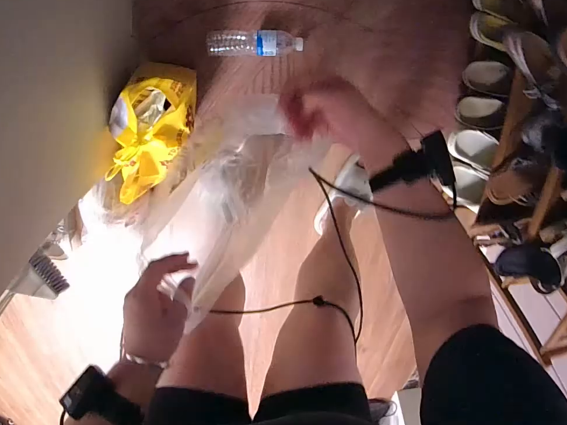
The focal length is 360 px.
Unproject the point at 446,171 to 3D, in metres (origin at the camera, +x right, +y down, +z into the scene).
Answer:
(0.204, -0.050, 0.413)

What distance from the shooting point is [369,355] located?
1430mm

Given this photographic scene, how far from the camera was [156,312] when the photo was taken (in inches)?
15.48

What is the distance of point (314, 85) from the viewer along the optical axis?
41.0cm

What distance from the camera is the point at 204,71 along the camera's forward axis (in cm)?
82.3

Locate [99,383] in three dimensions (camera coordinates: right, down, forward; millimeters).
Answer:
(-196, 188, 319)

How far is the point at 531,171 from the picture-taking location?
2.231 feet

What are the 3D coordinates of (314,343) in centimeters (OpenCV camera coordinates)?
(5.4, 21.8, 56.7)

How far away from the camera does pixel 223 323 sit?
59.5cm

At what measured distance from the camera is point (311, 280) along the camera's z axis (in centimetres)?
70.4

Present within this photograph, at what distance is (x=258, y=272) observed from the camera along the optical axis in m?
1.132

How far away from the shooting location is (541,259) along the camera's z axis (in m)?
0.779
